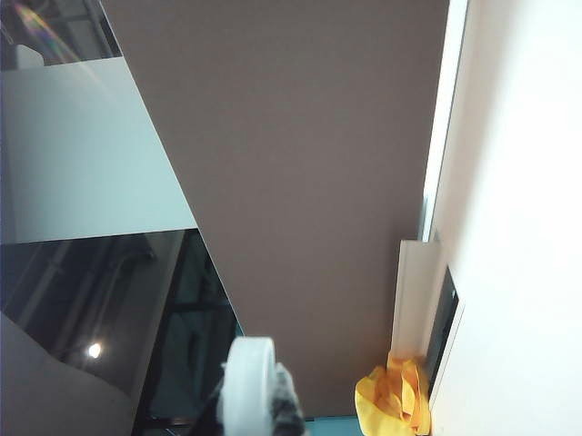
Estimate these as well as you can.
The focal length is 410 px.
[request] What's the 3D distance the white handle located at 248,386 to point 67,182?
[reply] Approx. 2.45 m.
[request] What's the 3D distance point 109,388 to point 26,33?
[reply] Approx. 2.41 m.
[request] What's the 3D distance point 423,346 to point 57,341?
[reply] Approx. 3.07 m.
[request] What's the 3D distance point 11,164 to point 11,292?
[reply] Approx. 1.03 m.
[request] What is the depth value of the white handle located at 248,386?
[reply] Approx. 0.08 m.
[request] Farther one, point 67,182 or point 57,341?
[reply] Point 57,341.
[request] Does point 109,388 fall at a range of less than 1.7 m from the camera?
[reply] No.
[request] I wonder if point 11,292 is further away from the camera than point 11,164.
[reply] Yes.
